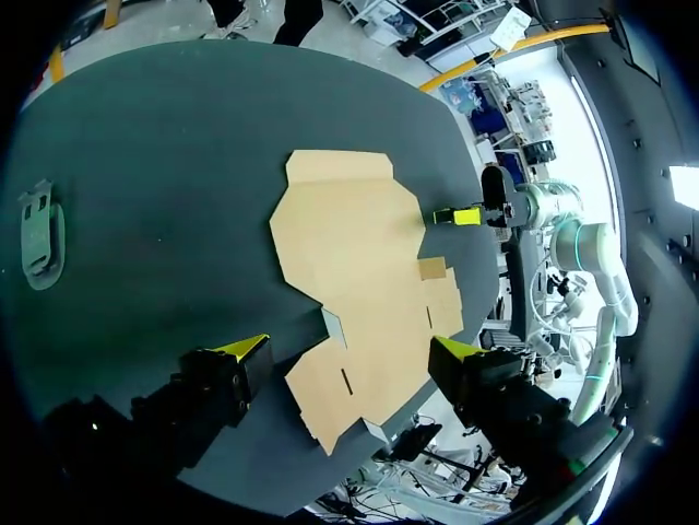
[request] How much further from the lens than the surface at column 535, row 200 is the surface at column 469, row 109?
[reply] The surface at column 469, row 109 is 100 inches farther back.
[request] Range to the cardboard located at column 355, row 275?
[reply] Somewhere near 11 inches.
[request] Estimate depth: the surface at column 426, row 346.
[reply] That's 14 inches.
